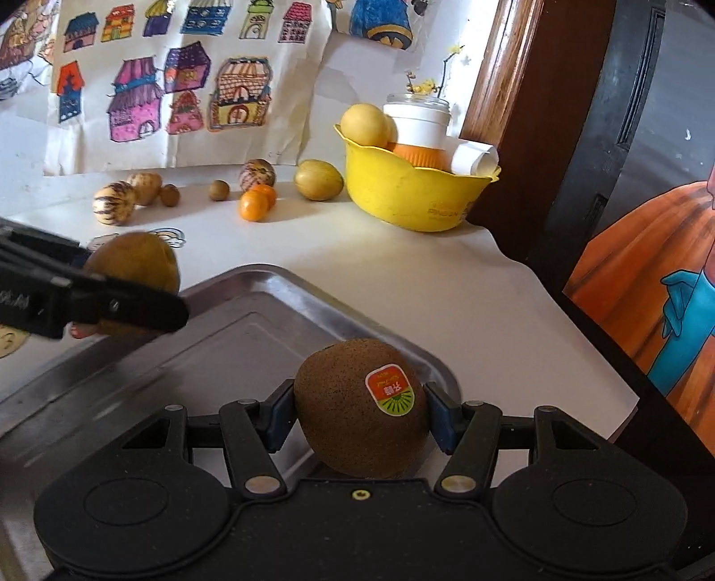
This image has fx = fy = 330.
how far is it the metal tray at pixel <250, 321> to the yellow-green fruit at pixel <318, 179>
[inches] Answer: 9.4 inches
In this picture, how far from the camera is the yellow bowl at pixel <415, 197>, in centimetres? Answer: 35.3 centimetres
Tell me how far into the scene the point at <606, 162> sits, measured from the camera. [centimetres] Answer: 43.0 centimetres
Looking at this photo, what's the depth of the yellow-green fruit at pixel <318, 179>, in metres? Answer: 0.401 metres
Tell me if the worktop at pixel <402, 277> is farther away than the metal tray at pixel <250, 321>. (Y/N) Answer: Y
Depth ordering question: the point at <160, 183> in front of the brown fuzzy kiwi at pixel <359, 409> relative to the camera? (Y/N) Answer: N
